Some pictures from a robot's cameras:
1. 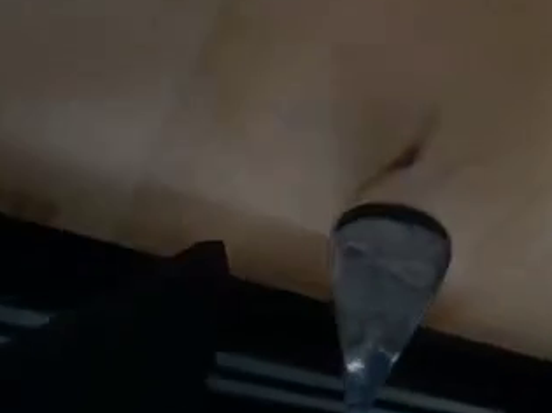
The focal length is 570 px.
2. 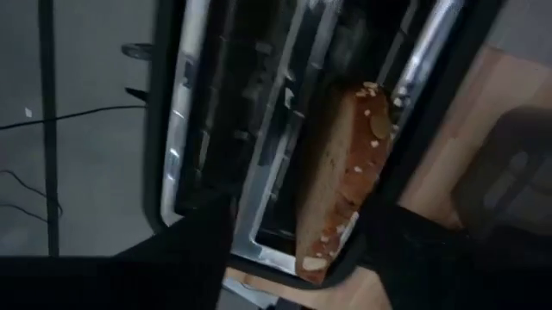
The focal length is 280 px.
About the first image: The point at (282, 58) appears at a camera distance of 9.5 centimeters.
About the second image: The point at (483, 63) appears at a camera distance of 24.8 centimeters.
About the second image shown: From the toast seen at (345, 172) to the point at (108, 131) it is 130.2 centimeters.
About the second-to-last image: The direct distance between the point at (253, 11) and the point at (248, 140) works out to 2.8 centimeters.
